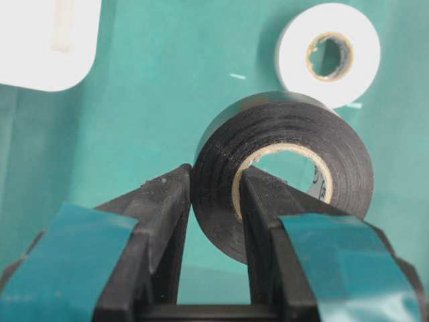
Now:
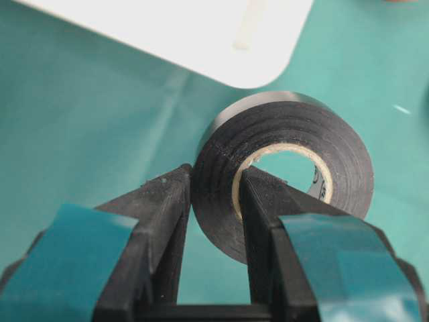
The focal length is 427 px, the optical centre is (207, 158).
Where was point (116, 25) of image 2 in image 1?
out of view
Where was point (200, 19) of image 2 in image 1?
[12, 31]
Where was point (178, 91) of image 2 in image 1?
[12, 107]
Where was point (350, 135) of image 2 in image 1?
moved
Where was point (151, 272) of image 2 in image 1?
on the gripper
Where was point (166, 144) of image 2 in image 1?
[16, 163]
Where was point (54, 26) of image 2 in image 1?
out of view
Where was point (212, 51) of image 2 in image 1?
[31, 61]
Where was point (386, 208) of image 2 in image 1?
hidden
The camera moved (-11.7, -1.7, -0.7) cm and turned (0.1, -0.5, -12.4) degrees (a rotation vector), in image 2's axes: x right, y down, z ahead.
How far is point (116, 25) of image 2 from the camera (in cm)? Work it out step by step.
In image 1: out of view, so can't triangulate
Depth ≈ 30.6 cm
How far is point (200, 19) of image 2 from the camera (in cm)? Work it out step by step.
In image 1: (12, 31)
Lens distortion: small
Without the rotation = (12, 31) rotated by (-0.1, 0.5, 12.4) degrees = (48, -6)
Shift in x = 48 - 200 = -152 px
Pixels from centre = 48 - 207 = -159 px
Depth = (focal length · move right - pixels from centre · move ahead) / shift = (427 · (-11.7) - (-159) · (-0.7)) / (-152) = (-4995.9 - 111.3) / (-152) = -5107.2 / (-152) = 33.6 cm
